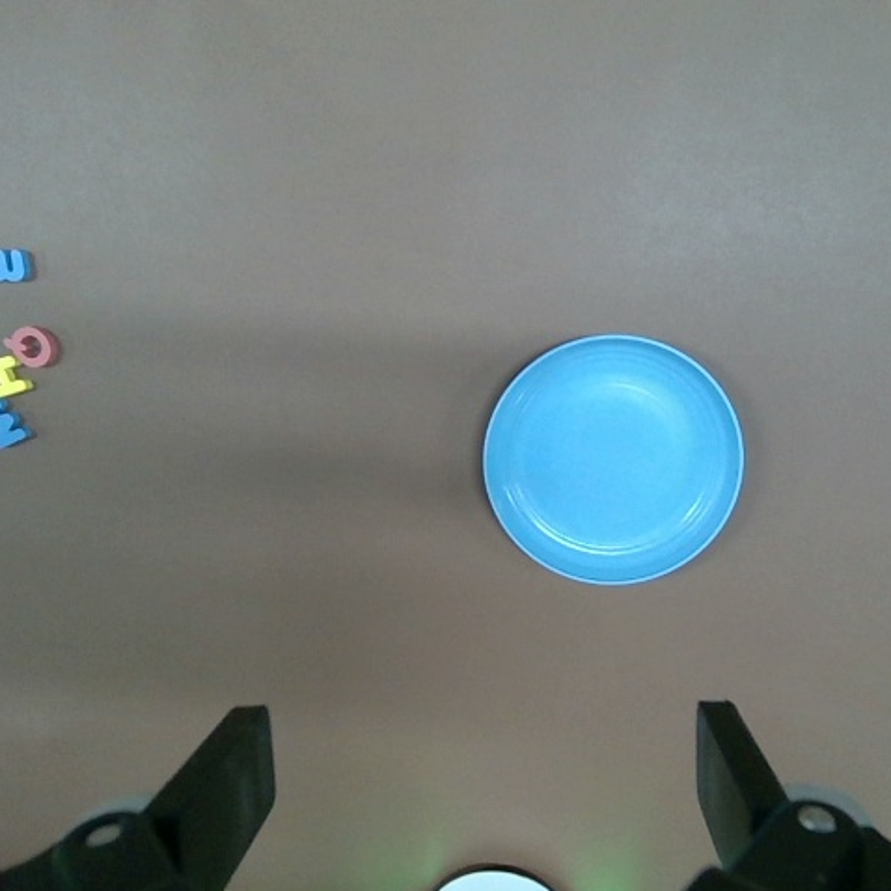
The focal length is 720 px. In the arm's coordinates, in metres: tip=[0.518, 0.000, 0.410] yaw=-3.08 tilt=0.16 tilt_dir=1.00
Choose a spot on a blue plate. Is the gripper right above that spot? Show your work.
Blue plate: pixel (614, 448)
Spot straight below the gripper: (562, 401)
Error right in the image ~ 0.040 m
Error up in the image ~ -0.037 m
Image right, in the arm's axes = (cos(yaw), sin(yaw)) = (cos(-3.08), sin(-3.08)) = (-0.998, -0.062)
Image up, in the arm's axes = (-sin(yaw), cos(yaw)) = (0.062, -0.998)
Move = error right * image right + error up * image up = 0.040 * (-0.998, -0.062) + (-0.037) * (0.062, -0.998) = (-0.042, 0.034) m
Goal = tip + move = (0.518, 0.000) + (-0.042, 0.034) = (0.476, 0.034) m
Distance to move = sqrt((-0.042)**2 + 0.034**2) = 0.054 m
Lined up (within 0.02 m)? 0.054 >= 0.02, so no
